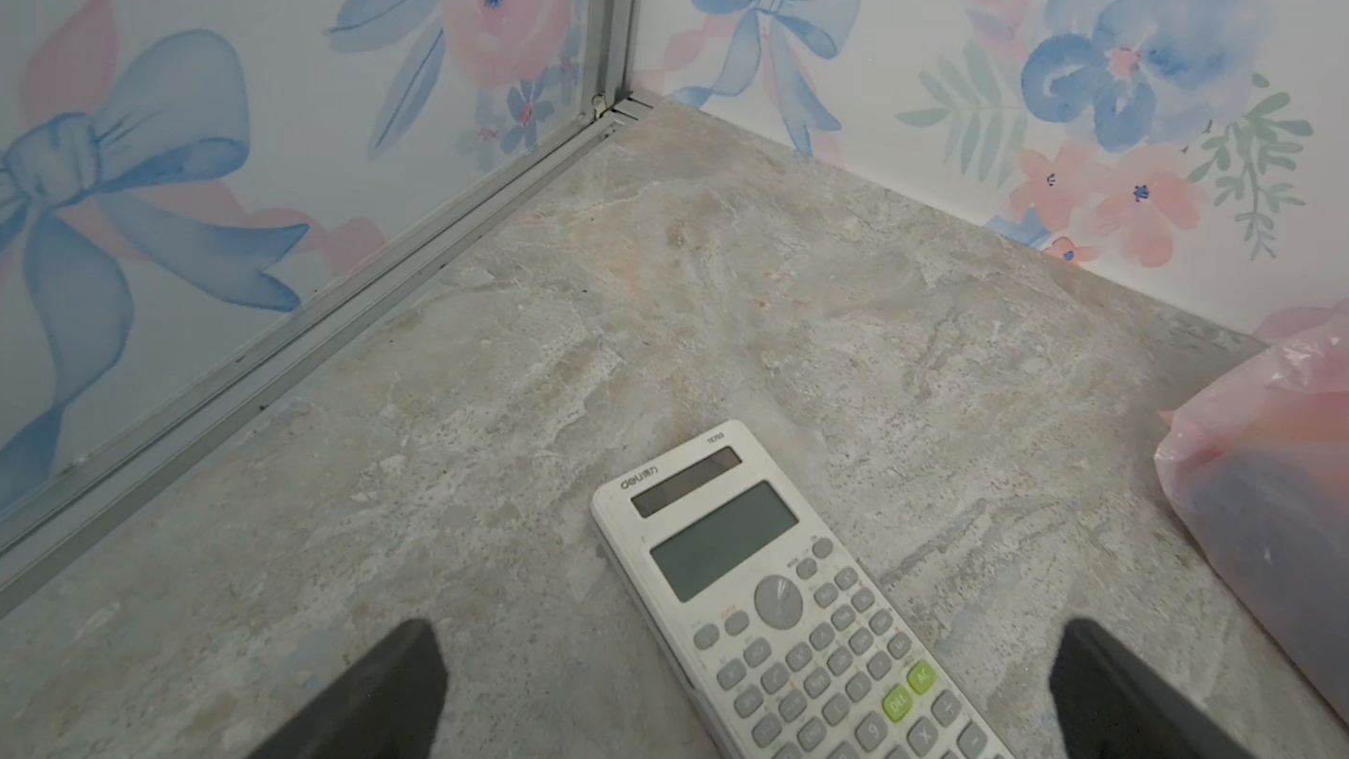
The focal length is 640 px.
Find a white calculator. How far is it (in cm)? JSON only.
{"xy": [861, 748], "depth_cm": 20.5}
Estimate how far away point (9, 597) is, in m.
0.196
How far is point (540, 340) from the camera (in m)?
0.315
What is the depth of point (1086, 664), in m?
0.083
